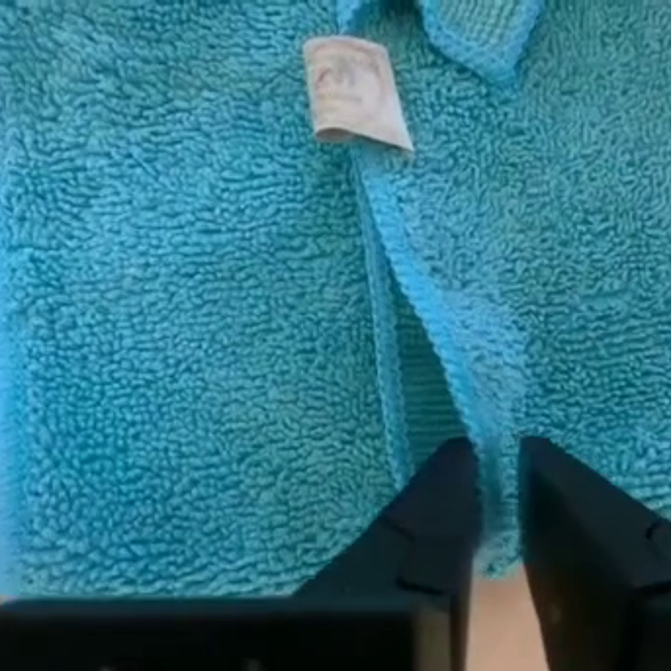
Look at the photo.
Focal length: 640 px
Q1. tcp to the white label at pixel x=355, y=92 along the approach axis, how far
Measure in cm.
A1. 4.1

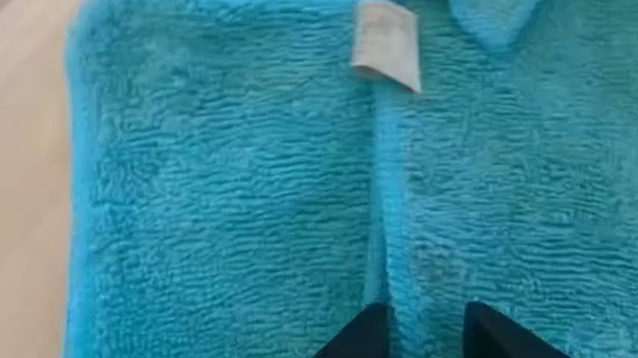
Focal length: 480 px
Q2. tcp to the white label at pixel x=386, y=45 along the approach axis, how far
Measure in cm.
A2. 4.1

